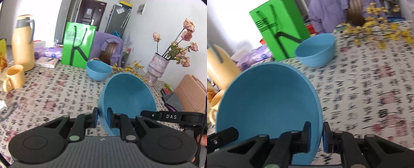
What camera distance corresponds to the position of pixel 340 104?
35.3 centimetres

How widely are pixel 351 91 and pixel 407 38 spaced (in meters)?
0.265

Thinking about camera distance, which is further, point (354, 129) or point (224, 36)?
point (224, 36)

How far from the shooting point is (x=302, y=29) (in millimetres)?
584

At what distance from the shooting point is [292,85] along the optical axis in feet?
0.590

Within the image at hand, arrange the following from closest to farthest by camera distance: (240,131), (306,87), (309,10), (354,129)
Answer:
(306,87), (240,131), (354,129), (309,10)

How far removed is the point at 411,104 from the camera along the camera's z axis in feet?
0.869

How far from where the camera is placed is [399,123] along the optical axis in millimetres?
251

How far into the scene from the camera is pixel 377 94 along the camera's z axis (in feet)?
1.066

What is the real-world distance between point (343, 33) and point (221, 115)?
58.3 cm

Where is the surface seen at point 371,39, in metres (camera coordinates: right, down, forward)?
(0.227, -0.168, 0.496)

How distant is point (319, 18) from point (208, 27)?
3477 mm

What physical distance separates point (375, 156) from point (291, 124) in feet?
0.454

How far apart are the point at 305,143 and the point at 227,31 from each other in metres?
3.814

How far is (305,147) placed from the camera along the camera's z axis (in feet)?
0.289

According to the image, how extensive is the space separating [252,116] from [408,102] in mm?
308

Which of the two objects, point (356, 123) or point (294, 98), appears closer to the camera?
point (294, 98)

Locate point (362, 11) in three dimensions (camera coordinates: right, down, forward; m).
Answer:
(0.381, -0.549, 0.945)

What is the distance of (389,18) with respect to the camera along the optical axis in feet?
5.111

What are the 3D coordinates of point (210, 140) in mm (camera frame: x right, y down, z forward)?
(-112, 61, 127)

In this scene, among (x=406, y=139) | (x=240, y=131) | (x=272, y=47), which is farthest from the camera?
(x=272, y=47)

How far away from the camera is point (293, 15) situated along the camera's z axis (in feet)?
1.741

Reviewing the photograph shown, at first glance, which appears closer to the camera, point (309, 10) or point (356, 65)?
point (356, 65)
